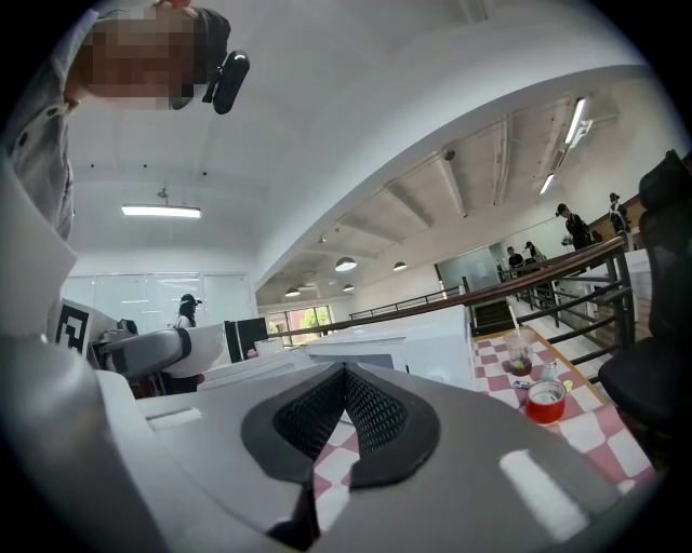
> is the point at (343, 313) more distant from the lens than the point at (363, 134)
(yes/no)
Yes
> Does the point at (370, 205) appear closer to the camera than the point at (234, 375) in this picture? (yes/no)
No
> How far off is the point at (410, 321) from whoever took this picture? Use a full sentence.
The point at (410, 321) has a depth from the camera of 0.43m.
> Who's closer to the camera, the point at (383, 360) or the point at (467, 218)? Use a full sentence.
When the point at (383, 360) and the point at (467, 218) are compared by distance to the camera, the closer is the point at (383, 360).
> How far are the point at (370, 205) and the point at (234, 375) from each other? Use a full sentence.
The 3D distance between the point at (370, 205) and the point at (234, 375) comes to 4.55m.
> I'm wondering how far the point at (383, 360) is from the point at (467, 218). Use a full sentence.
Taking depth into account, the point at (467, 218) and the point at (383, 360) are 6.30m apart.
